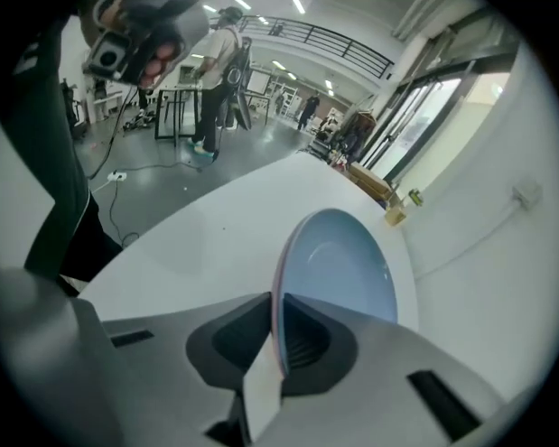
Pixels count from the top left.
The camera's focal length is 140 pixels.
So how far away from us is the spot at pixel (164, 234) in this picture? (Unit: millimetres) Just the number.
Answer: 162
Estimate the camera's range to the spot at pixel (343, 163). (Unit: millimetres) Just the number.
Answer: 2737
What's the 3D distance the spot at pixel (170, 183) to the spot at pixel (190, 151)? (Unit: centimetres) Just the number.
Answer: 70.7
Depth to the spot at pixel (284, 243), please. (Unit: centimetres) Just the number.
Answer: 23.3
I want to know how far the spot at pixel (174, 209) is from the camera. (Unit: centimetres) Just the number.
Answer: 102.2
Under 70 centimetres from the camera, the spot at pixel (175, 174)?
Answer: No
